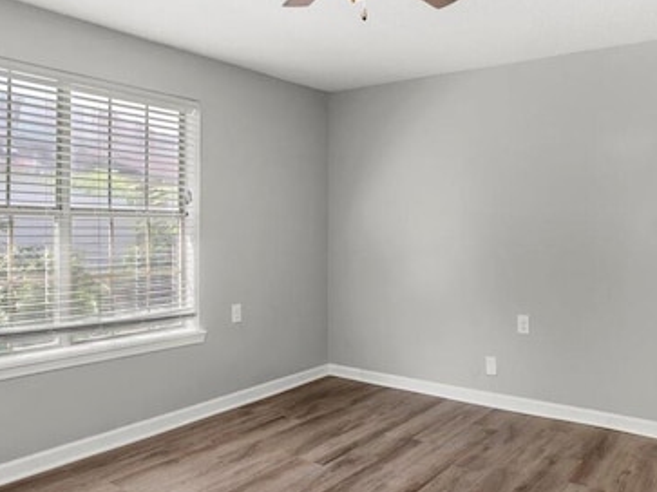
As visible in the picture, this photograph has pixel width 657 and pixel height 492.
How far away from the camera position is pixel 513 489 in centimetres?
284

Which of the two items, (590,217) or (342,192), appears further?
(342,192)

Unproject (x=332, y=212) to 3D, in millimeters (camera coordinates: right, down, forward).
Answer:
(42, -304, 5090)

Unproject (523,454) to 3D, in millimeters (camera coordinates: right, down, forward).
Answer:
(1152, 1227, 3264)

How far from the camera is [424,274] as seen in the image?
4535mm

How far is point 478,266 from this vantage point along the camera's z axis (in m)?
4.25

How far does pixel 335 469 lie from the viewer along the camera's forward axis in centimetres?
311

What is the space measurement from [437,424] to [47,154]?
2.94m

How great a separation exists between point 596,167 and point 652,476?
1.93m

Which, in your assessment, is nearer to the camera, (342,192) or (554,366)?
(554,366)

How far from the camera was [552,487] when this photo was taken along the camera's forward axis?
2854 mm

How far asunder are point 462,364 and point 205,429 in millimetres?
1962

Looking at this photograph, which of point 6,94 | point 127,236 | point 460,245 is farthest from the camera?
point 460,245

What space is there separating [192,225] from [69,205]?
87 cm

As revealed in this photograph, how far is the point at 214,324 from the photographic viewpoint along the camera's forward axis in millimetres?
4104

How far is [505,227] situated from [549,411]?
53.1 inches

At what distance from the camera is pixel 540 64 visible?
3938 mm

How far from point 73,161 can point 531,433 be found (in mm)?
3288

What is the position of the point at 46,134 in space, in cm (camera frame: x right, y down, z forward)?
(-157, -62, 320)

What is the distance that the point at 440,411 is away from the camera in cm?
406

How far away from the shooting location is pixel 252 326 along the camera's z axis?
4.39 m

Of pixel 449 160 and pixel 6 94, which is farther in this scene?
pixel 449 160

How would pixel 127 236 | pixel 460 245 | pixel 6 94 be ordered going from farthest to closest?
pixel 460 245 → pixel 127 236 → pixel 6 94
